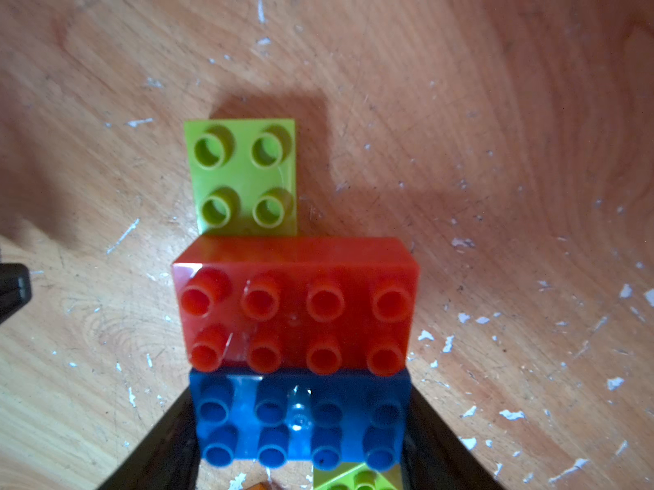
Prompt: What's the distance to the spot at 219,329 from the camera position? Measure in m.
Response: 0.075 m

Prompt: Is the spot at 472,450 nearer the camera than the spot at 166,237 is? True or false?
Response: False

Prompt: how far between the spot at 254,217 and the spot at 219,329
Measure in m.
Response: 0.032 m

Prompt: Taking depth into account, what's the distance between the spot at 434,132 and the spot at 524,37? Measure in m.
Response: 0.034 m

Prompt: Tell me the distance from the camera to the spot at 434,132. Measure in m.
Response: 0.096 m

